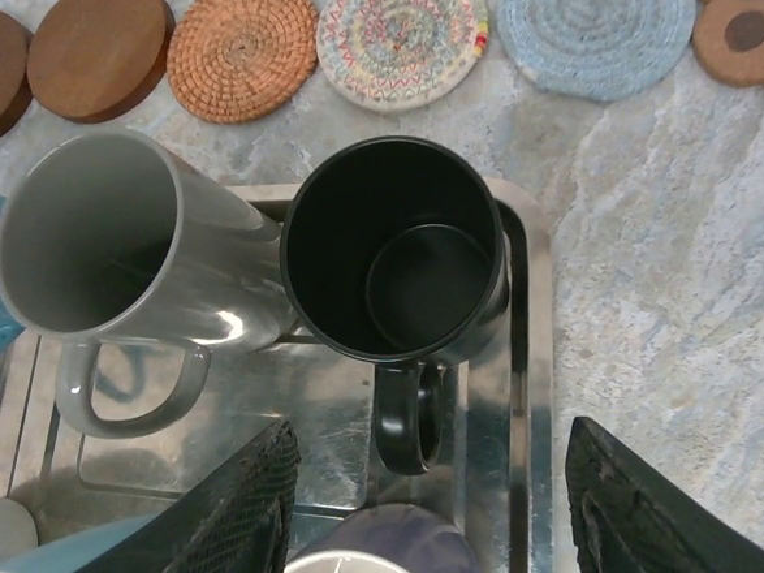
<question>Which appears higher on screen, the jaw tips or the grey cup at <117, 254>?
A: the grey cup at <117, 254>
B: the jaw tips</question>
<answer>A: the grey cup at <117, 254></answer>
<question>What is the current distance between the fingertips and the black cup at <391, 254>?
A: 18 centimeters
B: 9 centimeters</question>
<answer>A: 18 centimeters</answer>
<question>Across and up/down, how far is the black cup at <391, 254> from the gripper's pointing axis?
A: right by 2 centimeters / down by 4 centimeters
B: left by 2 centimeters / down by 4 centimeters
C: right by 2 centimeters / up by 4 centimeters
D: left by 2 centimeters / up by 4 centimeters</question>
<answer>B: left by 2 centimeters / down by 4 centimeters</answer>
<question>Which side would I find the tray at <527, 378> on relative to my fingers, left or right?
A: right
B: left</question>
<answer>A: right</answer>
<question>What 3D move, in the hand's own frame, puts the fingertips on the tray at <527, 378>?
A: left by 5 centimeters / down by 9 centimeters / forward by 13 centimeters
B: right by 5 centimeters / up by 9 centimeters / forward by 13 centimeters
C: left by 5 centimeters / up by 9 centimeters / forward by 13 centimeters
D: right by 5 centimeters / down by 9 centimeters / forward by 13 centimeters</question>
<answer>D: right by 5 centimeters / down by 9 centimeters / forward by 13 centimeters</answer>
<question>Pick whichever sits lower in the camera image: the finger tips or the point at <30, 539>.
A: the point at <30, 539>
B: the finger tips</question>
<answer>A: the point at <30, 539></answer>
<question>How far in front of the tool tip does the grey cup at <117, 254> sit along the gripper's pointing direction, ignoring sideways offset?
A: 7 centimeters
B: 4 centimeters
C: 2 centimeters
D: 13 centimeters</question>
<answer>D: 13 centimeters</answer>
